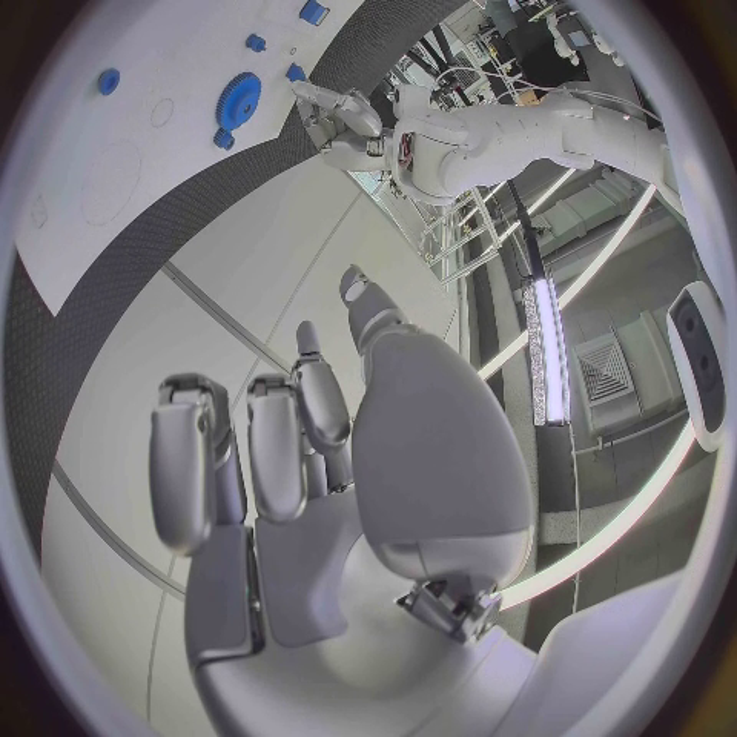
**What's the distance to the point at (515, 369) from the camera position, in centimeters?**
208.0 centimeters

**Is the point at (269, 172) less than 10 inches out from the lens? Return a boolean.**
false

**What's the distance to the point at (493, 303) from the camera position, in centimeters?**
251.9 centimeters

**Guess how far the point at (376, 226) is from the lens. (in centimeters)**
117.3 centimeters

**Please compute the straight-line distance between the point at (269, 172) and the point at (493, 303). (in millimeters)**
3000 millimeters

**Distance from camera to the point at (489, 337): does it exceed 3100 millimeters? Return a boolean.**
false

